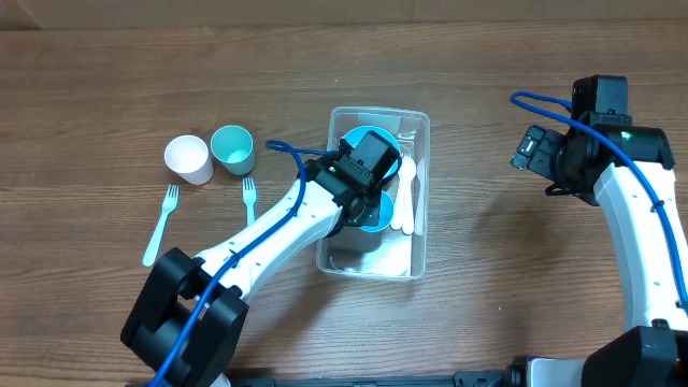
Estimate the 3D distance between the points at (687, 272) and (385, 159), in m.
0.357
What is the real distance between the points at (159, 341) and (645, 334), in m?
0.422
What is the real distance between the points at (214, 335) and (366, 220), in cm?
37.3
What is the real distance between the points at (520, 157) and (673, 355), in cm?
38.7
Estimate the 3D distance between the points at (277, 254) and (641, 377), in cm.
33.8
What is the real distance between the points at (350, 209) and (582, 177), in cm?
29.4
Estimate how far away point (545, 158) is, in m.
0.708
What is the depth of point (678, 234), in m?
0.462
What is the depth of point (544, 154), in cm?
70.8
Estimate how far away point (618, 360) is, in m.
0.433
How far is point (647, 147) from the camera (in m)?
0.517
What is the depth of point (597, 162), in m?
0.535
